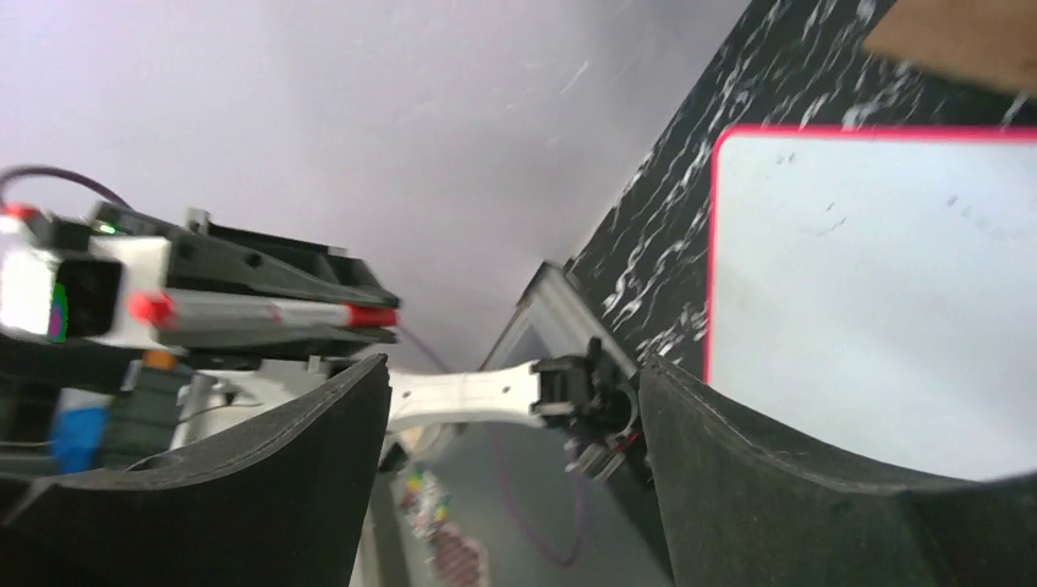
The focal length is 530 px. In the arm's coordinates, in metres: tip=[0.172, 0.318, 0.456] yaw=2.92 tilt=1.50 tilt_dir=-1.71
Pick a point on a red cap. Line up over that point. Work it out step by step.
Red cap: at (153, 308)
Where the gripper would land: (966, 533)
Offset right in the image ≈ -0.171 m
Offset up in the image ≈ 0.071 m
Image right, in the arm's axes = (cos(yaw), sin(yaw)) = (cos(2.92), sin(2.92)) = (-0.976, 0.220)
Image up, in the arm's axes = (-sin(yaw), cos(yaw)) = (-0.220, -0.976)
Move = offset right * image right + offset up * image up = -0.171 * (-0.976, 0.220) + 0.071 * (-0.220, -0.976) = (0.151, -0.107) m
New position = tip + move = (0.172, 0.318) + (0.151, -0.107) = (0.323, 0.211) m
Length of the move = sqrt(0.151^2 + (-0.107)^2) = 0.185 m
Lined up to begin with (within 0.02 m)? 0.185 >= 0.02, so no
